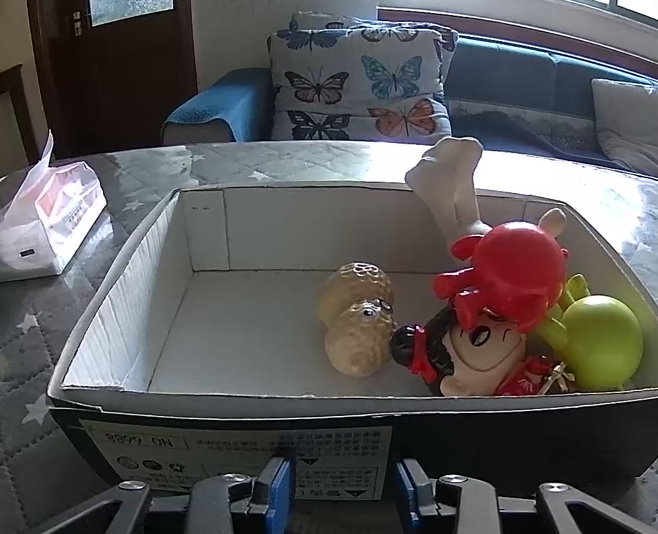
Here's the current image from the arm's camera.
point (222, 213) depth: 31 cm.
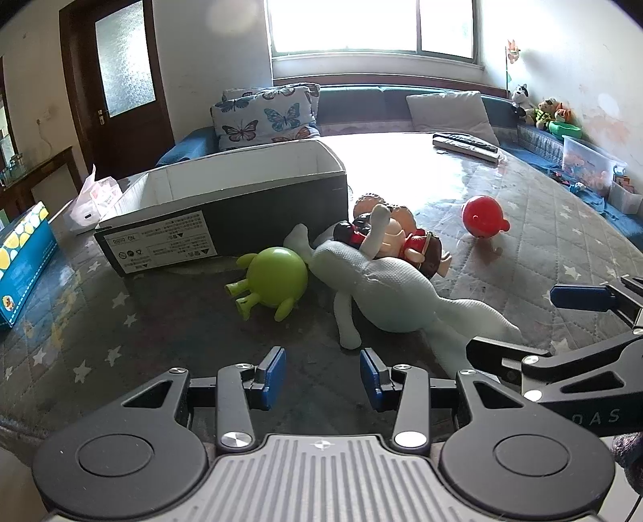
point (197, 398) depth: 9 cm.
